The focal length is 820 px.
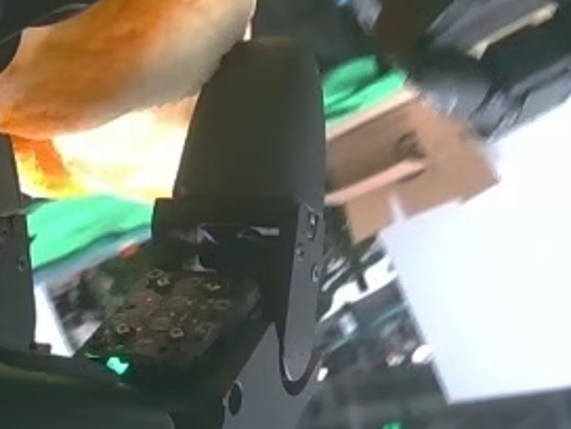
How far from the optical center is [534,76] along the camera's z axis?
10.31 inches

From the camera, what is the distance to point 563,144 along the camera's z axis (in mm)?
2523

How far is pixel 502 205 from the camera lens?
270.3cm

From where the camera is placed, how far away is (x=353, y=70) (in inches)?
51.24

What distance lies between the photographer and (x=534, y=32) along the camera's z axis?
26.8 cm

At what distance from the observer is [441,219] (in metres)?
2.852

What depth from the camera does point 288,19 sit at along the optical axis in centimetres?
122.6

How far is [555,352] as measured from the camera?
2778mm

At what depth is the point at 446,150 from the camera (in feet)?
8.383

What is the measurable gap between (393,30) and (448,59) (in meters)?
0.019

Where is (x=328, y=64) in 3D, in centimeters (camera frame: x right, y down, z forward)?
(6.3, -23.0, 126.2)

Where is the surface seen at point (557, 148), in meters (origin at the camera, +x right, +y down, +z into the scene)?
(0.805, -0.199, 2.540)

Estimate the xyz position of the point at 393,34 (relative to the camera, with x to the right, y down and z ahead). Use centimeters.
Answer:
(3.3, -5.6, 25.7)
